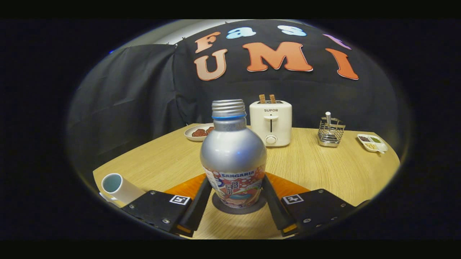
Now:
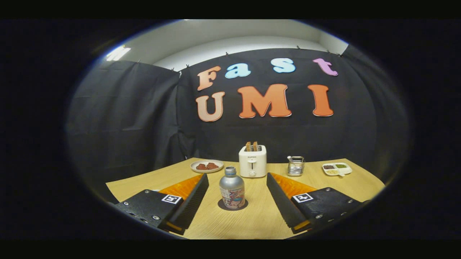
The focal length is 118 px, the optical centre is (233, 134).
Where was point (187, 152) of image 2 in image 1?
[188, 119]
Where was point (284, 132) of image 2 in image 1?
[305, 89]
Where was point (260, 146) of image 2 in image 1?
[280, 101]
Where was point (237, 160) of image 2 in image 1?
[248, 125]
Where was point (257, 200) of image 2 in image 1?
hidden
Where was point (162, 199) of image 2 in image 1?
on the gripper
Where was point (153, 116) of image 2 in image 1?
[146, 84]
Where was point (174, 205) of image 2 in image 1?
on the gripper
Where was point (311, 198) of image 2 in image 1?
on the gripper
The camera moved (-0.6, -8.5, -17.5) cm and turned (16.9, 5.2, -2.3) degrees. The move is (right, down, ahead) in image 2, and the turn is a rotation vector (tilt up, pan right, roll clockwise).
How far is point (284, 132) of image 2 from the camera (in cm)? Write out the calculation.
In image 1: (305, 89)
Lens distortion: too large to triangulate
Depth ≈ 79.2 cm
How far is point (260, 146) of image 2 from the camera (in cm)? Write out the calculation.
In image 1: (280, 101)
Lens distortion: too large to triangulate
Depth ≈ 69.4 cm
